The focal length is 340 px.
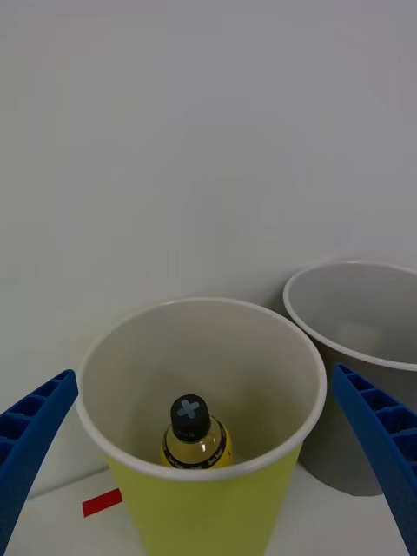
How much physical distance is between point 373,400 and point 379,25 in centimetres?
40.5

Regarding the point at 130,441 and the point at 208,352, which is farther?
the point at 208,352

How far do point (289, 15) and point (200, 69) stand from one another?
0.103 m

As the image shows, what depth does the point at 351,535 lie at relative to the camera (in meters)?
0.374

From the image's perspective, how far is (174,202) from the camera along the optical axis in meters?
0.338

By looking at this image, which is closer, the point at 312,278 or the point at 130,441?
the point at 130,441

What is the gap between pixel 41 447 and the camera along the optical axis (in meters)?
0.109

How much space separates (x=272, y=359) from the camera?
1.169 feet

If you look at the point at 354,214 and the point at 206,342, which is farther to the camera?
the point at 354,214

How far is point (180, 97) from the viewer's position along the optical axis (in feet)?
0.995

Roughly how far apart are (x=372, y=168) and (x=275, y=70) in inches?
7.02

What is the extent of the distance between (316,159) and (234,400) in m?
0.299

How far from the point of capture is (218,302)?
0.378 metres

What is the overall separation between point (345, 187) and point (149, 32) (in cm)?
27.2

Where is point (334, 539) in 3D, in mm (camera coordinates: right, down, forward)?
(139, 285, 372)

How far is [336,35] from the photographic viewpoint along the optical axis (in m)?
0.340

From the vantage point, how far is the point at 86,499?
0.415 m

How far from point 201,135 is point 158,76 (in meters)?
0.062

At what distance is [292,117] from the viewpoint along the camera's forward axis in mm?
354

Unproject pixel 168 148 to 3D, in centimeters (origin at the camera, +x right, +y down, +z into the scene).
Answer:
(-3.6, -12.1, 31.5)

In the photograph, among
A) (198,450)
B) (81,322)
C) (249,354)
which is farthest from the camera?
(249,354)

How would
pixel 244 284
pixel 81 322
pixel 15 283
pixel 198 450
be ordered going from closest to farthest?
pixel 198 450 < pixel 15 283 < pixel 81 322 < pixel 244 284

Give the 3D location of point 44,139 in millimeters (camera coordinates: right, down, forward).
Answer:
(-131, -113, 274)
